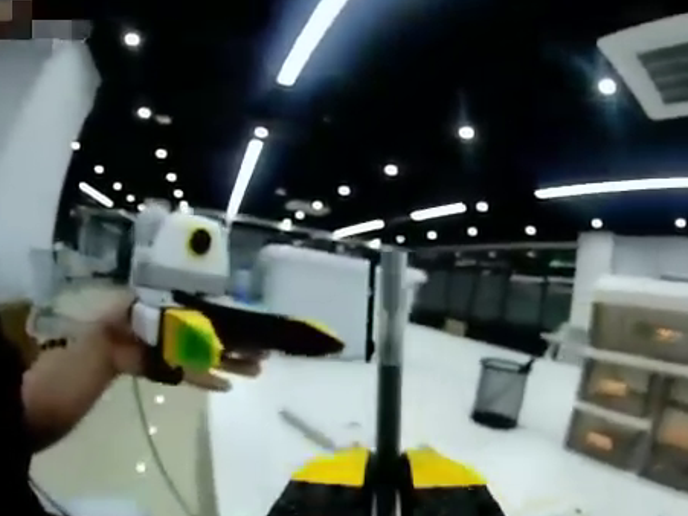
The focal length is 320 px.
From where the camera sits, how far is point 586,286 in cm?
417.8

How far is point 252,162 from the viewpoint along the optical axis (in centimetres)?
470.3

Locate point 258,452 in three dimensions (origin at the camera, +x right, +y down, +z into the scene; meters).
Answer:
(-0.094, 0.191, 0.277)

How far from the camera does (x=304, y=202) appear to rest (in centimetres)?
584.4

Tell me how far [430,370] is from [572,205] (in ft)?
16.26

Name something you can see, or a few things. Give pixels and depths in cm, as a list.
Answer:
- dark pen (389, 350): 10.4 cm

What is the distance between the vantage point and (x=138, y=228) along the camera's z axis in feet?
0.79

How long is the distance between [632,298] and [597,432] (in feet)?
0.55

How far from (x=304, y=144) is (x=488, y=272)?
3664 millimetres

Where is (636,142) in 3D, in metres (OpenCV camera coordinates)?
(2.757, -1.287, 2.047)

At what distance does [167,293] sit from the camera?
0.22m

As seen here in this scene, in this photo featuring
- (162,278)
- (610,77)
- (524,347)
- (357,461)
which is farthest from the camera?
(524,347)

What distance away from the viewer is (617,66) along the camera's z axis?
114.6 cm

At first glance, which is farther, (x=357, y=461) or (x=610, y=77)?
(x=610, y=77)

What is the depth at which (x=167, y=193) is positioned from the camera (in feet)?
19.82

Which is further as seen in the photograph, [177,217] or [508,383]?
[508,383]

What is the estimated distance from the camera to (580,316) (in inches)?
163.29

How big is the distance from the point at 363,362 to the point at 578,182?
3.87 meters
